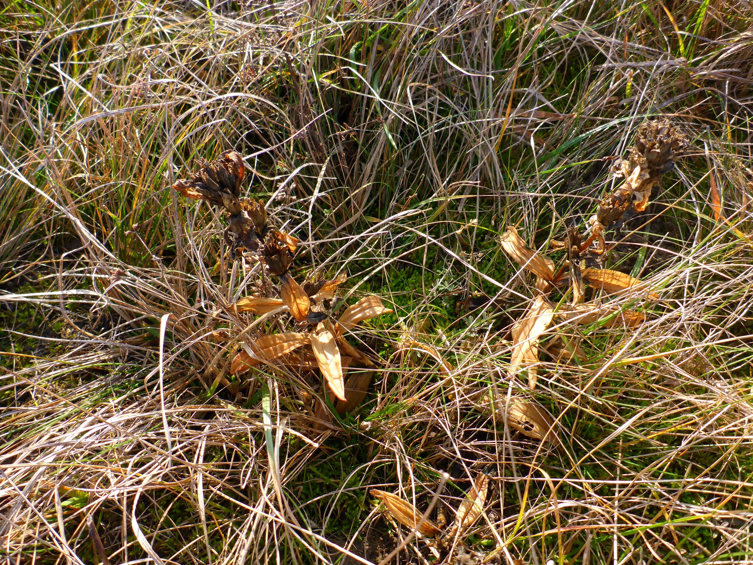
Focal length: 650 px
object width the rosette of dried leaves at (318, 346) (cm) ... 12
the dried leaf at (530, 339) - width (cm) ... 2
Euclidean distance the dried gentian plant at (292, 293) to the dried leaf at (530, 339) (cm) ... 19
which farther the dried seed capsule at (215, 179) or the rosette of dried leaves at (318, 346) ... rosette of dried leaves
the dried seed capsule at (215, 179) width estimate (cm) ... 4
